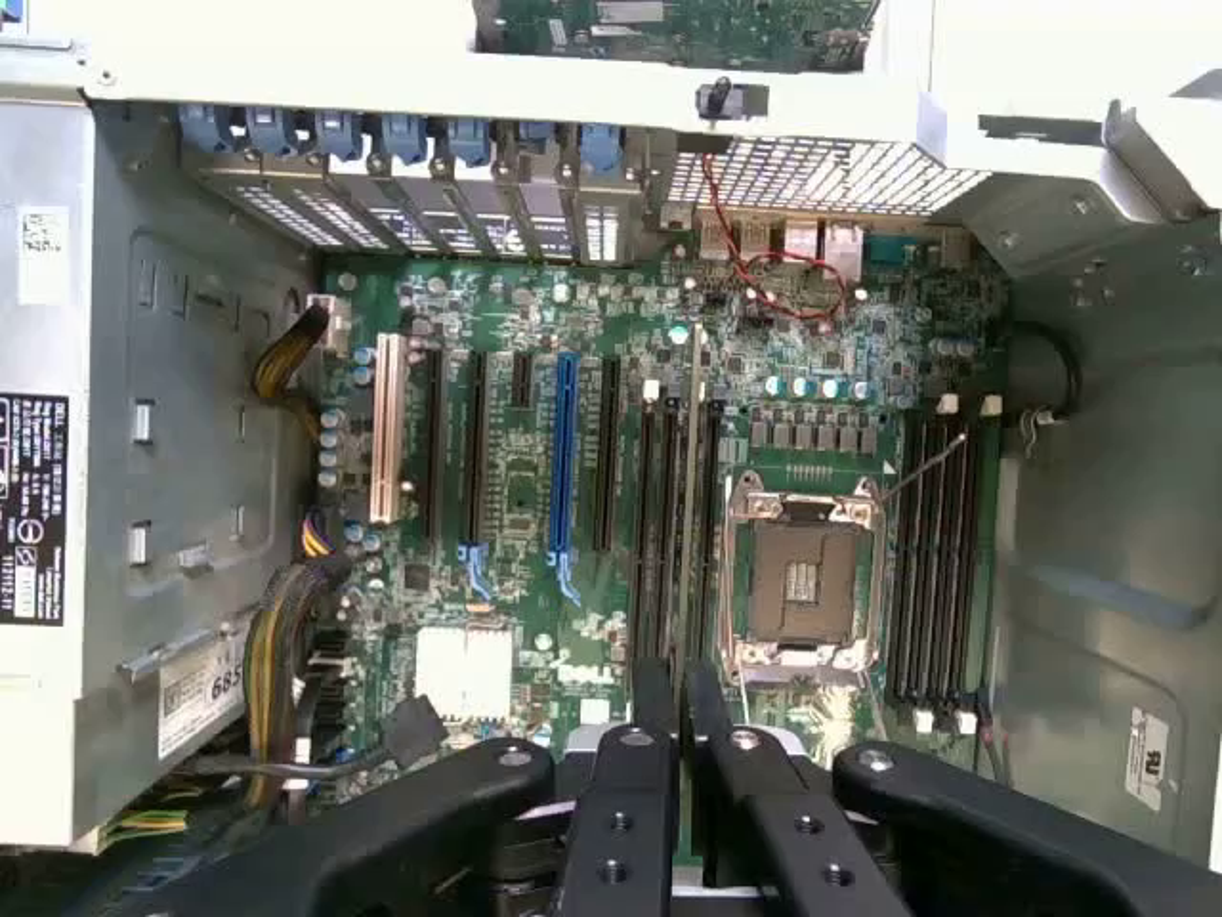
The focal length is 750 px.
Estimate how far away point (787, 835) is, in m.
0.082
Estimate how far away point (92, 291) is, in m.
0.206
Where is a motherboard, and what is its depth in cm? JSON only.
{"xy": [587, 469], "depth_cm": 35.3}
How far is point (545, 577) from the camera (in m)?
0.355
